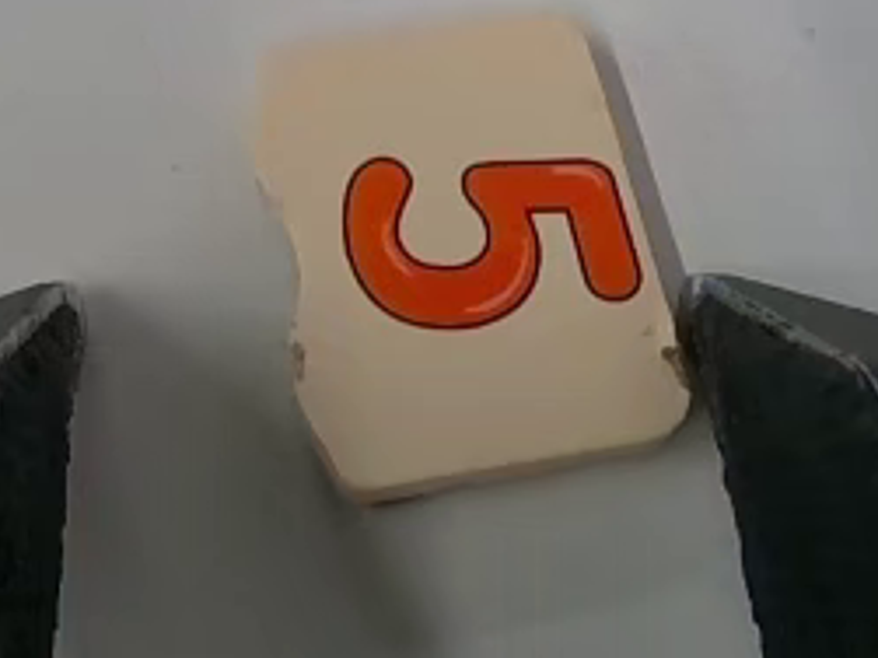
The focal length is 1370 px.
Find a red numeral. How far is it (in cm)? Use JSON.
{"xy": [432, 295], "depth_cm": 10.1}
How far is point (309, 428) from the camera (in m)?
0.10
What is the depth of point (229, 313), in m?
0.10
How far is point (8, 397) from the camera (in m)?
0.09
